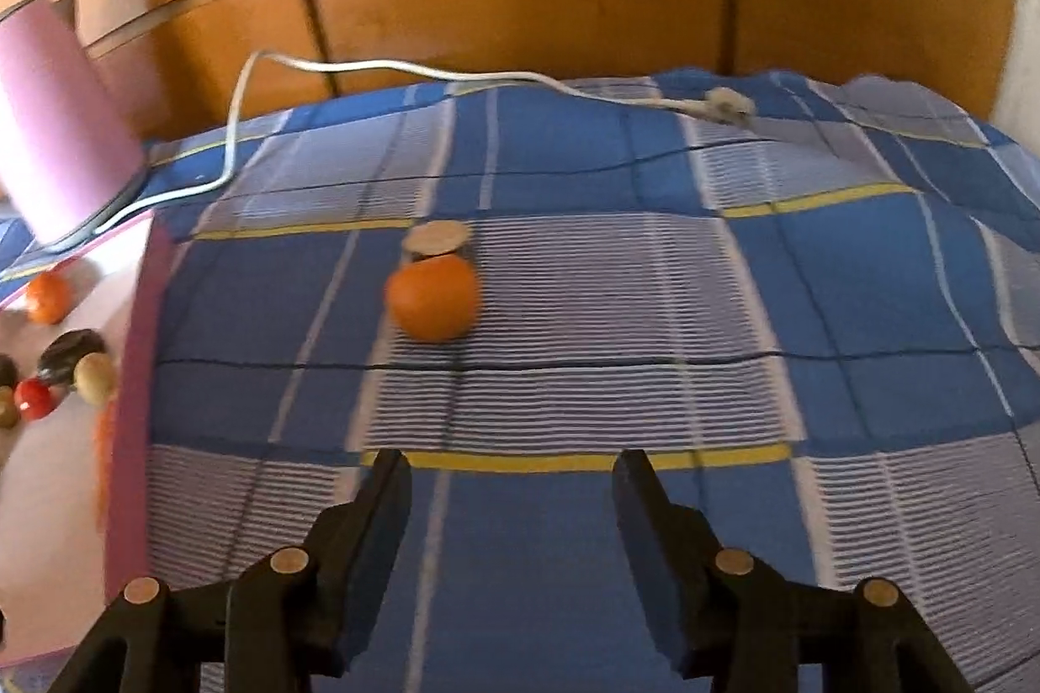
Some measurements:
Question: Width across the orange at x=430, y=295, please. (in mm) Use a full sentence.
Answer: The real-world width of the orange at x=430, y=295 is close to 39 mm.

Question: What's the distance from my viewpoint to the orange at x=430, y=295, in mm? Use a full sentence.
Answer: From the viewpoint of this photo, the orange at x=430, y=295 is 213 mm away.

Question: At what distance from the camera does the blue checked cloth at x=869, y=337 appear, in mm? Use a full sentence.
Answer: The range from the camera to the blue checked cloth at x=869, y=337 is 205 mm.

